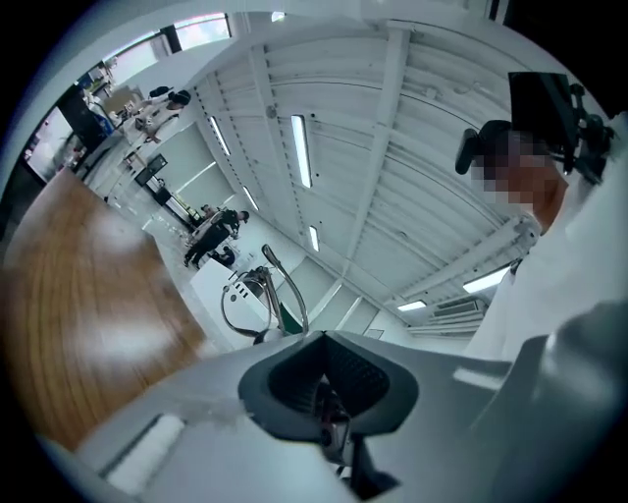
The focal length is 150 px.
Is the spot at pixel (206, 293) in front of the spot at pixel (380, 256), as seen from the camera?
yes
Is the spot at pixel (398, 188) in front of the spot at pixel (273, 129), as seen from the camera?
yes
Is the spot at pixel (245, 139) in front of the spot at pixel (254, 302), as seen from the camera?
no
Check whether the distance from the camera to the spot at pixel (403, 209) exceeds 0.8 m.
yes
